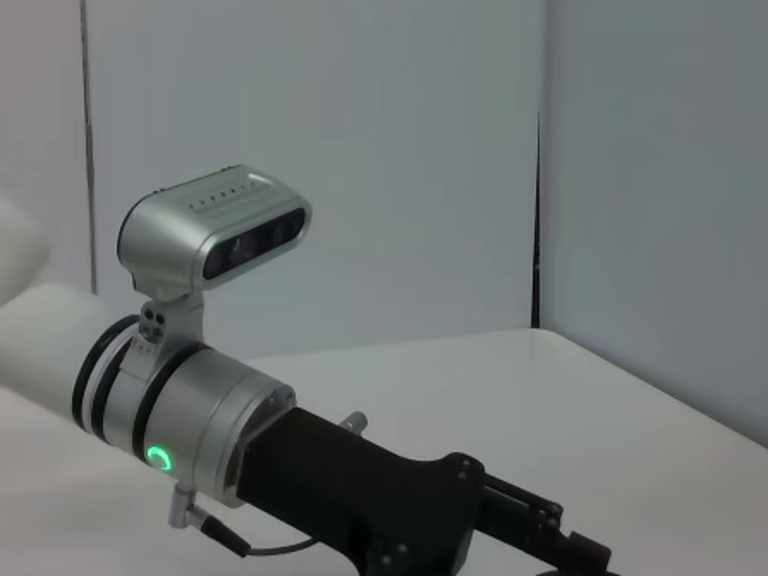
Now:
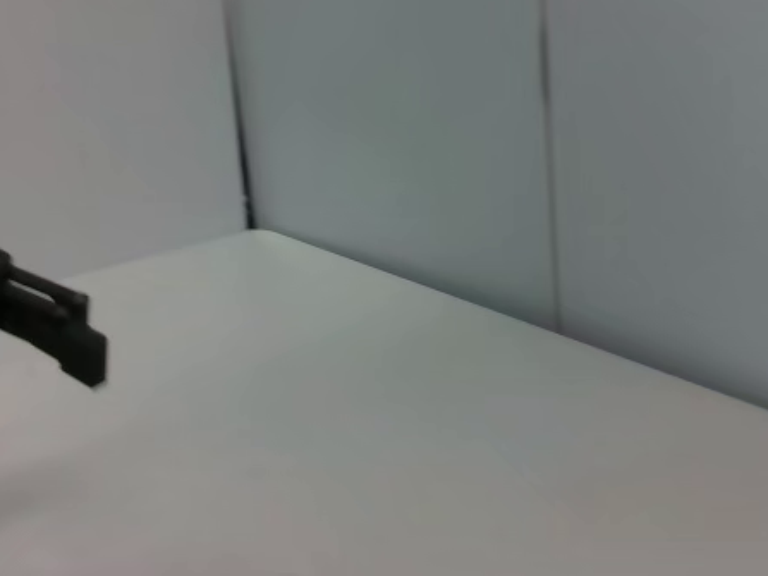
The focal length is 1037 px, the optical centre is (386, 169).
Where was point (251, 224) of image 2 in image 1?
[535, 321]
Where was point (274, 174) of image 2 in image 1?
[571, 278]
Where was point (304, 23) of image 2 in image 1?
[628, 135]
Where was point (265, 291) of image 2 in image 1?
[553, 399]
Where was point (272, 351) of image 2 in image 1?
[561, 466]
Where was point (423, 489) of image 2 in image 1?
out of view
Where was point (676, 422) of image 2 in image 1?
out of view
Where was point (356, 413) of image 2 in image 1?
[650, 554]
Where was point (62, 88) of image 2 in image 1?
[386, 169]
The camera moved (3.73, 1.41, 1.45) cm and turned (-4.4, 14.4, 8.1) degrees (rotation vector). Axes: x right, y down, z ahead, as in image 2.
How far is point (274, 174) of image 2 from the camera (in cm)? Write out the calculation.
Same point in image 1: (571, 278)
Lens distortion: small
Without the rotation = (571, 278) rotated by (4.4, -14.4, -8.1) degrees = (316, 189)
Disparity in x = 316 − 274 = 42 px
Pixels from centre = 316 − 386 = -70 px
Depth = (focal length × move right − pixels from centre × move ahead) / disparity = (1037 × 3.73 − (-70) × 1.45) / 42 = (3868.01 − (-101.5)) / 42 = 3969.51 / 42 = 94.5 cm
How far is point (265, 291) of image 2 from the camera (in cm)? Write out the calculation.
Same point in image 1: (553, 399)
Lens distortion: small
Without the rotation = (553, 399) rotated by (4.4, -14.4, -8.1) degrees = (315, 307)
Disparity in x = 315 − 265 = 50 px
Pixels from centre = 315 − 386 = -71 px
Depth = (focal length × move right − pixels from centre × move ahead) / disparity = (1037 × 3.73 − (-71) × 1.45) / 50 = (3868.01 − (-102.95)) / 50 = 3970.96 / 50 = 79.4 cm
